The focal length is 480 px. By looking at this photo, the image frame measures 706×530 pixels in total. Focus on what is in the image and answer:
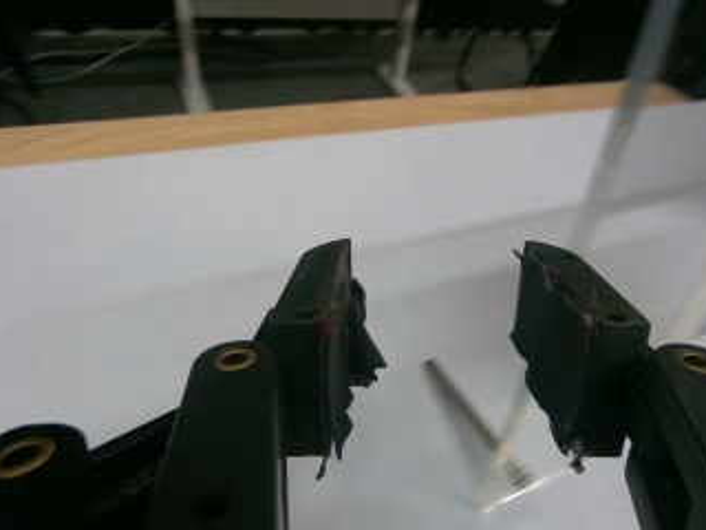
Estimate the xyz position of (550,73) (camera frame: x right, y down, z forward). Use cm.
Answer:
(64.0, -61.7, 149.5)

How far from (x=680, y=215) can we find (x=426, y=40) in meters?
2.257

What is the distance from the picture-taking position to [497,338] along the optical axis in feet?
0.819

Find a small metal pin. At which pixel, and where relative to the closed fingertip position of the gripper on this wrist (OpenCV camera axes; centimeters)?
[471,420], offset (3.5, 6.9, 10.3)

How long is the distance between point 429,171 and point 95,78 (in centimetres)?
170.7

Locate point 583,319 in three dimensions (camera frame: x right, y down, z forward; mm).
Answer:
(37, 9, 74)

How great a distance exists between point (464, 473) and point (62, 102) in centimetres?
175.0

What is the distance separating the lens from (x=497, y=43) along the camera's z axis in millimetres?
2431

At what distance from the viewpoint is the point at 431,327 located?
25.0 cm

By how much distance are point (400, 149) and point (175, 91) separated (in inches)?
60.65

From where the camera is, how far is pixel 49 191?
0.295 metres

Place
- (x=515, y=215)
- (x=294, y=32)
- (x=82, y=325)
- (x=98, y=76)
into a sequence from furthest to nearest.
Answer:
1. (x=294, y=32)
2. (x=98, y=76)
3. (x=515, y=215)
4. (x=82, y=325)

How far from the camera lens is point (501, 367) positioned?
9.32 inches

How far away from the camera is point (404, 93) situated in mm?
1837

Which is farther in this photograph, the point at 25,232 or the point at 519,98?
the point at 519,98

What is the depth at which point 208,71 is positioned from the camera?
1.807 metres

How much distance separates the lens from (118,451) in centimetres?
6.6
